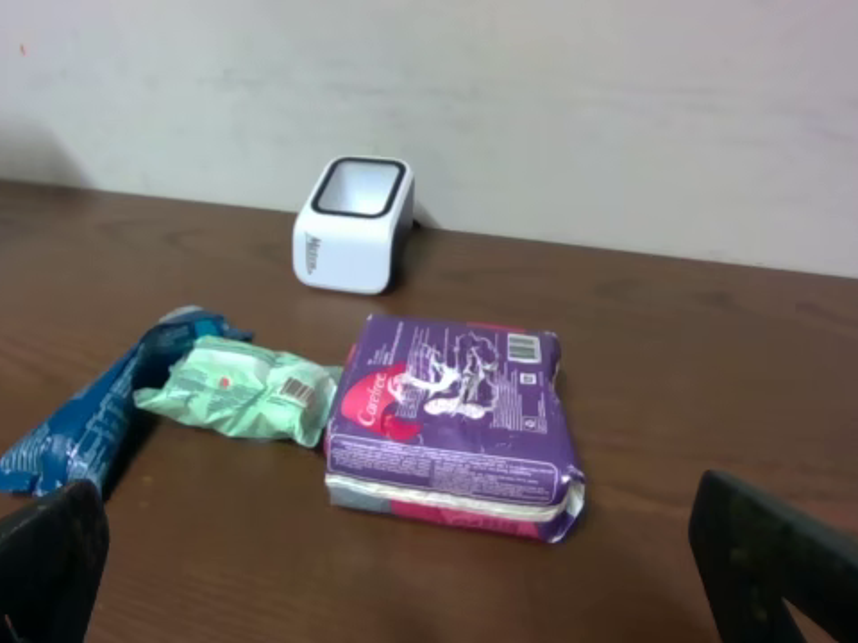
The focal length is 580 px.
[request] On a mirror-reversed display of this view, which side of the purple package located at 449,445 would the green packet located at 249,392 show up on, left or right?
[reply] right
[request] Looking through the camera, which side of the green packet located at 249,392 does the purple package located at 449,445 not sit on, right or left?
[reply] left
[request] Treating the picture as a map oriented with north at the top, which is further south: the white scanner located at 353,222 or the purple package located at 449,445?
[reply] the purple package
